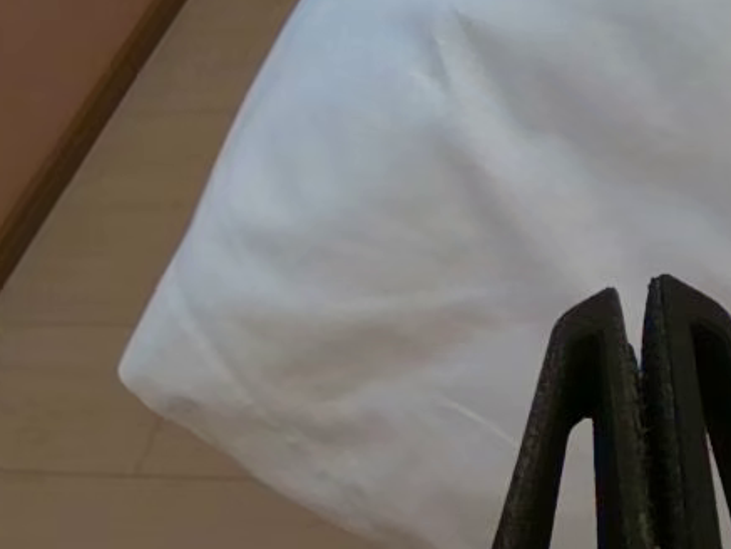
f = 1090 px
(1) Guess how far the point at (46, 462) is from the lens.
Solution: About 42.5 in.
(2) Guess how far the point at (492, 410) is from the lens.
Solution: About 12.8 in.
(3) Guess how far the point at (89, 39) is from the lens.
Solution: About 59.8 in.
(4) Guess how far the point at (19, 0) is from the lens.
Solution: About 54.7 in.
